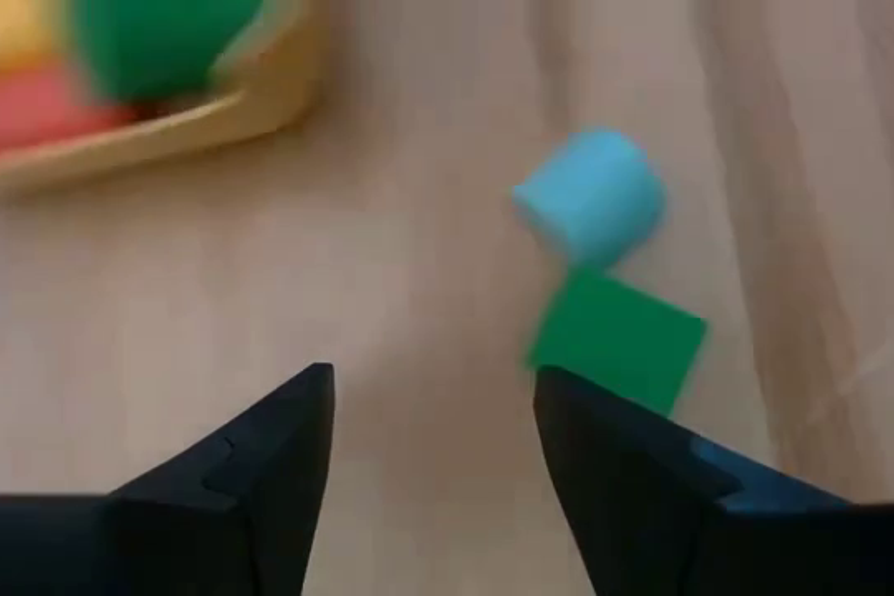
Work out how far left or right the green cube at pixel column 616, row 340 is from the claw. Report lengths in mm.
Estimate: 48 millimeters right.
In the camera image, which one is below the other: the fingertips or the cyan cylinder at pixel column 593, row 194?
The fingertips appear below the cyan cylinder at pixel column 593, row 194 in the camera image.
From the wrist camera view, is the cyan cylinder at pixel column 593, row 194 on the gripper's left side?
no
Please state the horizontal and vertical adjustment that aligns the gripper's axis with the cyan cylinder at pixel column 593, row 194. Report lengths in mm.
Go 45 millimeters right and 34 millimeters up.
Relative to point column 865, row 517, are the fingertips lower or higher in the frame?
The fingertips are higher in the frame.
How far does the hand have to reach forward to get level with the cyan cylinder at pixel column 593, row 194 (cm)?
About 5 centimeters.
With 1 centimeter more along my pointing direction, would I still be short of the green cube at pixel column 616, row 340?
yes
